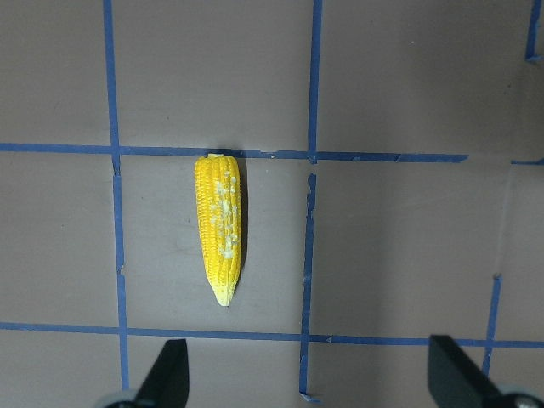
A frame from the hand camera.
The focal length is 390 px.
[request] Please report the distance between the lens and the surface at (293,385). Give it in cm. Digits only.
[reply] 53.4
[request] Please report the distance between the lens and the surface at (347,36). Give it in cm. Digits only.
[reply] 44.9
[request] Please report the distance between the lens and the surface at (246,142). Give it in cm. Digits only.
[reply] 47.5
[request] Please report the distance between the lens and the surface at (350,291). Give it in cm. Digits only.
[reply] 50.7
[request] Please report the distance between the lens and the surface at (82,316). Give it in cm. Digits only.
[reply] 52.3
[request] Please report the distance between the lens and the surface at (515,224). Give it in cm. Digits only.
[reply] 48.5
